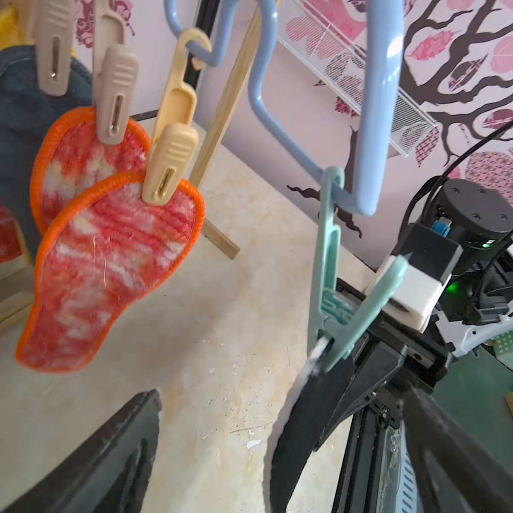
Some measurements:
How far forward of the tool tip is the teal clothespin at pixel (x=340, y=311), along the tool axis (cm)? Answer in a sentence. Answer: The forward distance from the fingertips along the gripper's axis to the teal clothespin at pixel (x=340, y=311) is 4.0cm.
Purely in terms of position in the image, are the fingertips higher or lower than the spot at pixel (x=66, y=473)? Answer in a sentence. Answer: The fingertips are higher in the image.
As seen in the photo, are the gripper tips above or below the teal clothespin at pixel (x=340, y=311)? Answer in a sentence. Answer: In the photo, the gripper tips are below the teal clothespin at pixel (x=340, y=311).
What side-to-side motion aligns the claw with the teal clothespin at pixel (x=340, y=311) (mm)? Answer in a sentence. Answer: The side-to-side move that centers the gripper on the teal clothespin at pixel (x=340, y=311) is 29mm to the right.
